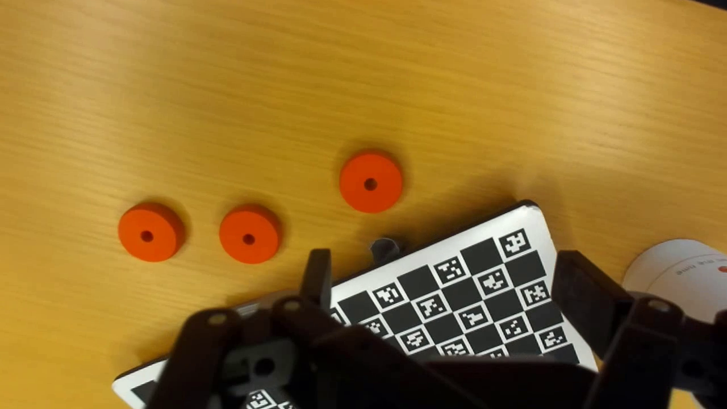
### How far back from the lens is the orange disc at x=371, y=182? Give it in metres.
0.237 metres.

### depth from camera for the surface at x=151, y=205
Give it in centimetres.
24.9 centimetres from the camera.

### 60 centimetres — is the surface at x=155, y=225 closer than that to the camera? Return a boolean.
true

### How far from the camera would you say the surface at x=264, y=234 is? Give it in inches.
9.7 inches or so.

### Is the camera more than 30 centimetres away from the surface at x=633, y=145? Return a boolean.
false

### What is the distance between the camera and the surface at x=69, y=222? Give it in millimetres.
That's 259 millimetres.

